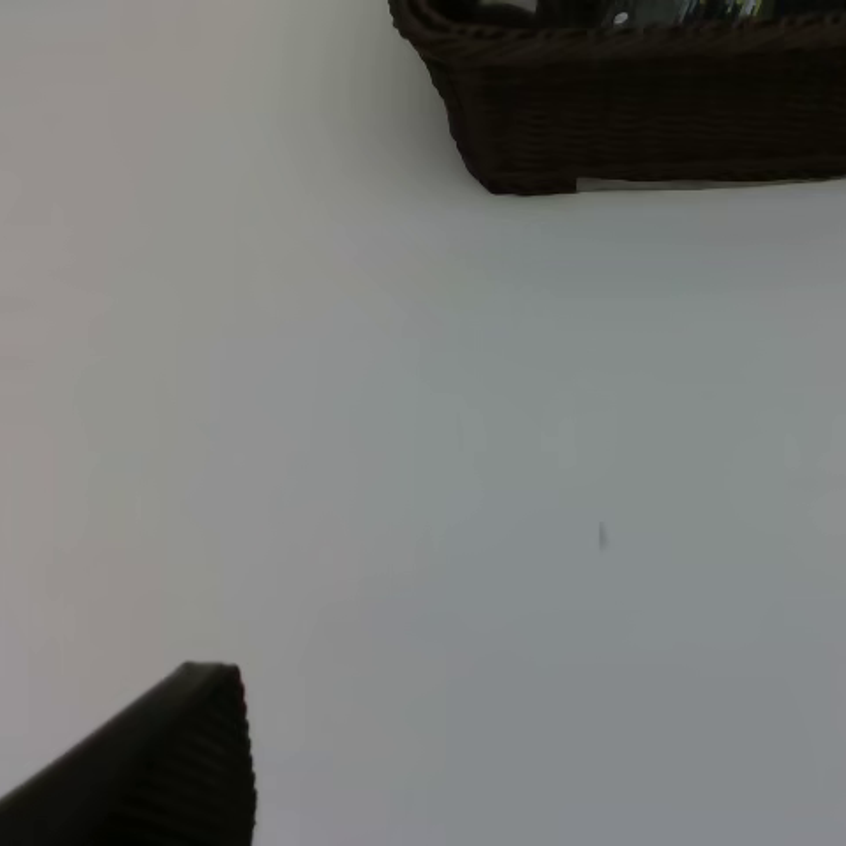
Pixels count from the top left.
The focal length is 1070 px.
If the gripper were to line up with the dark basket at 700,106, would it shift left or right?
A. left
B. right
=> B. right
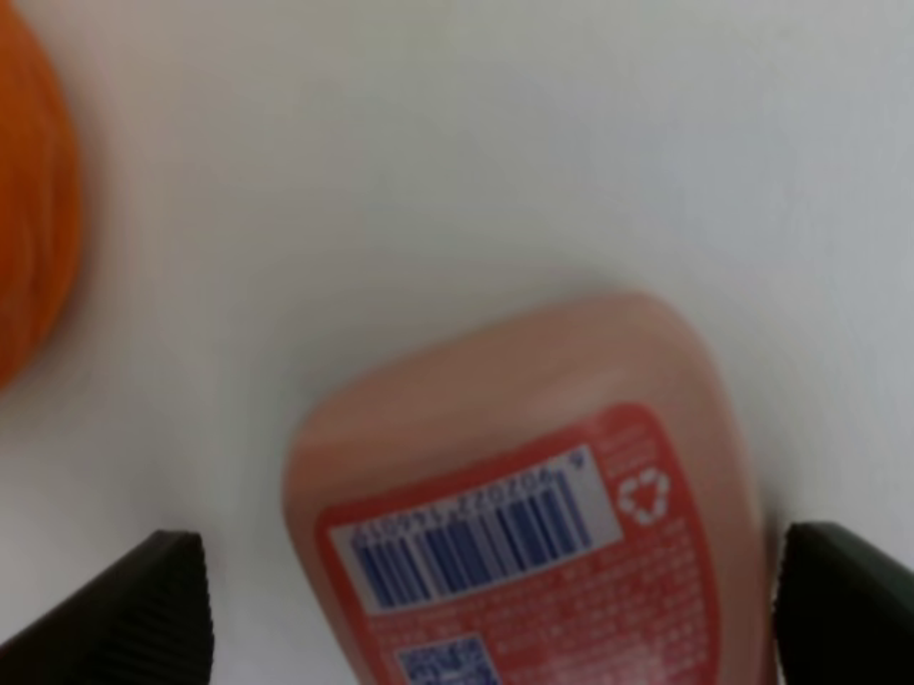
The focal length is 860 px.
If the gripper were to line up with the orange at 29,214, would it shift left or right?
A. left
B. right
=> A. left
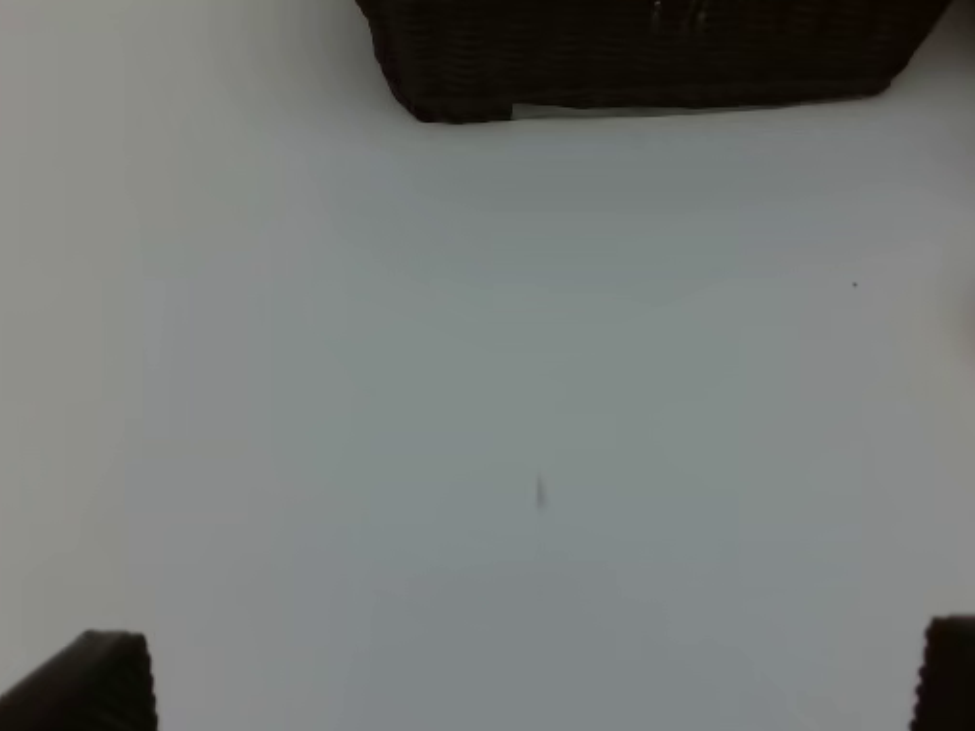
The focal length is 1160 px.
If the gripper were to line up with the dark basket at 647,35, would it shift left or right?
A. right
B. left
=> A. right
